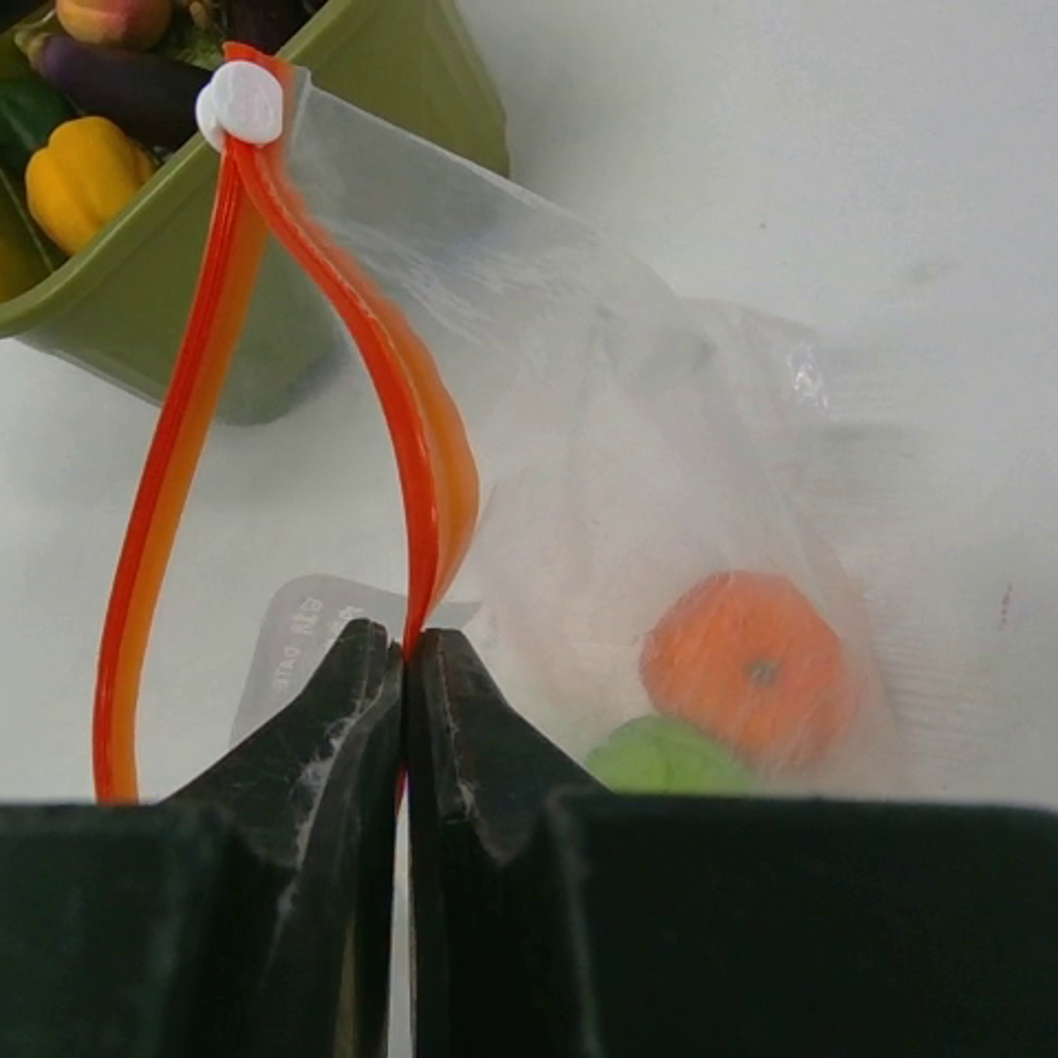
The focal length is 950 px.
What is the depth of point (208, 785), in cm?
8.6
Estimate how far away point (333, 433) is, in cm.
49.6
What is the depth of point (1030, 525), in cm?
34.2
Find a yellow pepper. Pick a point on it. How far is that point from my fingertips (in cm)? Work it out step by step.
Where the fingertips would meet: at (404, 640), depth ≈ 14.9 cm
Yellow pepper: at (87, 175), depth ≈ 52.3 cm
Ahead = object depth - fingertip depth = 52.3 - 14.9 = 37.4 cm
Right of the fingertips ≈ -18.2 cm
Down from the fingertips ≈ -21.1 cm
Straight-line distance = sqrt(ahead^2 + right^2 + down^2) = sqrt(37.4^2 + (-18.2)^2 + (-21.1)^2) = 46.6 cm
